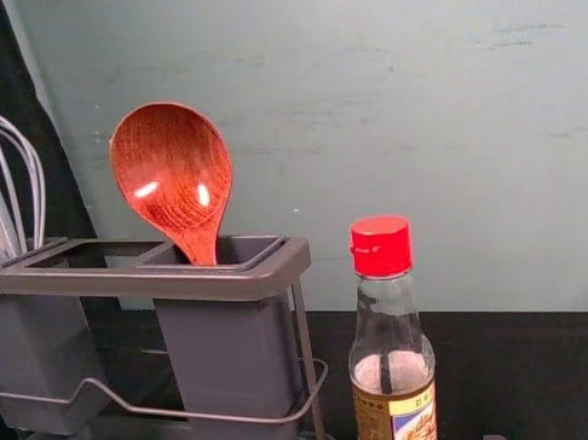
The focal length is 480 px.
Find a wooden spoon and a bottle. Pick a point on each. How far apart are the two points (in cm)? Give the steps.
Wooden spoon: pixel (169, 161), depth ≈ 25.7 cm
Bottle: pixel (391, 355), depth ≈ 24.9 cm
Difference in the image plane ≈ 15.8 cm
Depth difference = 25.7 - 24.9 = 0.8 cm
Total distance = sqrt(difference in the image plane^2 + depth difference^2) = sqrt(15.8^2 + 0.8^2) = 15.8 cm
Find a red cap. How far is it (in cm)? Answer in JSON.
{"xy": [380, 245], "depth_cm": 22.4}
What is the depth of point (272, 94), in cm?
75.7
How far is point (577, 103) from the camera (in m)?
0.680
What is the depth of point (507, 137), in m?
0.716
